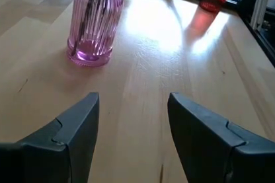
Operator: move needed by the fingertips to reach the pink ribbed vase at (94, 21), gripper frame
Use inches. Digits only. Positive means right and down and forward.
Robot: (-1.1, -0.7, 6.8)
